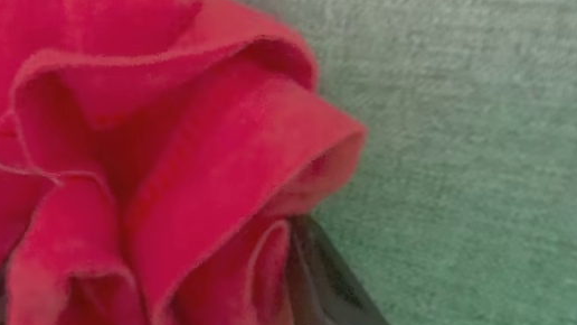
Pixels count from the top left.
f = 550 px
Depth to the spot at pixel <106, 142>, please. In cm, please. Roughly 8.9 cm
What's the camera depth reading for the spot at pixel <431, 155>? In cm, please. Roughly 8.8 cm
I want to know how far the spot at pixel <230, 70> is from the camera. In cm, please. Roughly 8.4 cm
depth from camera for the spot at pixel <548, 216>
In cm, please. Roughly 9.0 cm
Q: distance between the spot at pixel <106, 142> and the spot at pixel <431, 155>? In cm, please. Roughly 5.1 cm
